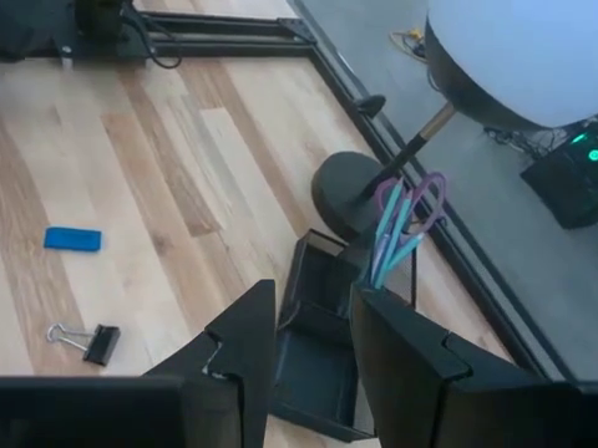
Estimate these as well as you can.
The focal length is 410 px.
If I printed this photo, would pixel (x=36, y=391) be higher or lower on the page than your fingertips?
Pixel (x=36, y=391) is lower in the photo.
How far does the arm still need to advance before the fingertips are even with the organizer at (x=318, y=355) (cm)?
26.4 cm forward.
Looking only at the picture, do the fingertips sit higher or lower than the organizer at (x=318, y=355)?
In the picture, the fingertips appear higher than the organizer at (x=318, y=355).
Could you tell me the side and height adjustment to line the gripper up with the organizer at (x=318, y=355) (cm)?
That's 3.5 cm to the right and 22.6 cm down.
